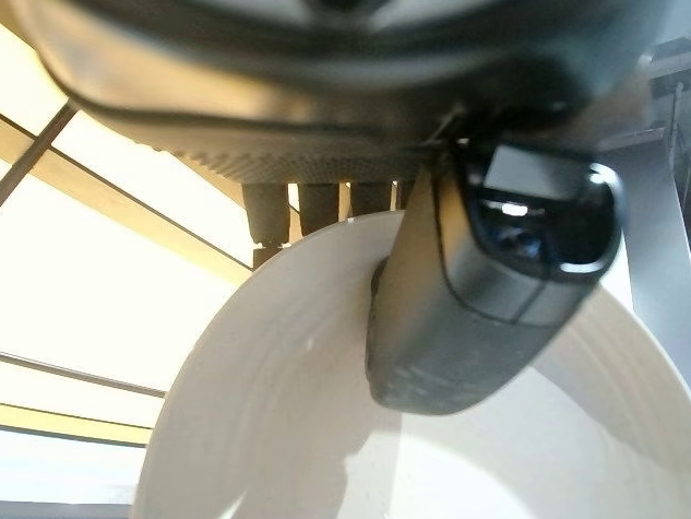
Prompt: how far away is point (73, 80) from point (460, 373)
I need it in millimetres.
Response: I get 86 millimetres.

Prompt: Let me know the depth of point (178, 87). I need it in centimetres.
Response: Roughly 5.4 centimetres from the viewpoint.

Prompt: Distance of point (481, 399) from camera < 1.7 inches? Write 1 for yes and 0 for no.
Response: 0

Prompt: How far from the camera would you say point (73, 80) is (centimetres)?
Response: That's 5.4 centimetres.

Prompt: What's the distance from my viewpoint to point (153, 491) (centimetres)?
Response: Its depth is about 7.8 centimetres.

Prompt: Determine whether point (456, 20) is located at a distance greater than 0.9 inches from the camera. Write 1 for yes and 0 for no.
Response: 1

